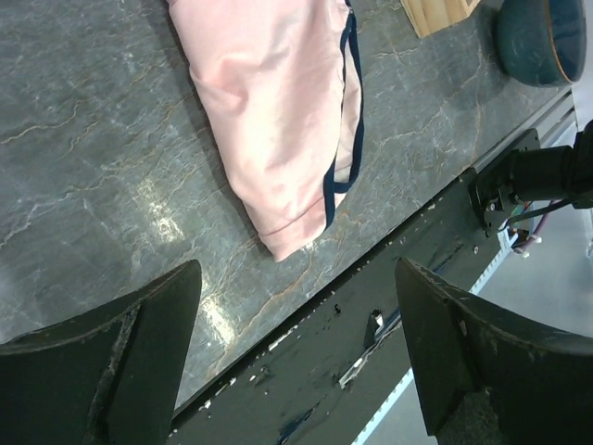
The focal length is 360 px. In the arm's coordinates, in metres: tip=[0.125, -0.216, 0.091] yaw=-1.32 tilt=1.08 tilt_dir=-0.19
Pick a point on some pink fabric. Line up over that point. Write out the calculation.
Pink fabric: pixel (266, 59)
Spot straight below the gripper: (211, 261)
Error right in the picture ≈ 0.025 m
Error up in the picture ≈ 0.123 m
Picture right, in the arm's axes = (cos(yaw), sin(yaw)) = (cos(-1.32), sin(-1.32)) = (0.248, -0.969)
Picture up, in the arm's axes = (-sin(yaw), cos(yaw)) = (0.969, 0.248)
Move = error right · picture right + error up · picture up = 0.025 · (0.248, -0.969) + 0.123 · (0.969, 0.248) = (0.125, 0.006) m
New position = tip + move = (0.125, -0.216) + (0.125, 0.006) = (0.250, -0.210) m
Length of the move = √(0.125² + 0.006²) = 0.125 m
Lined up before the move (within 0.02 m)? 0.125 ≥ 0.02, so no
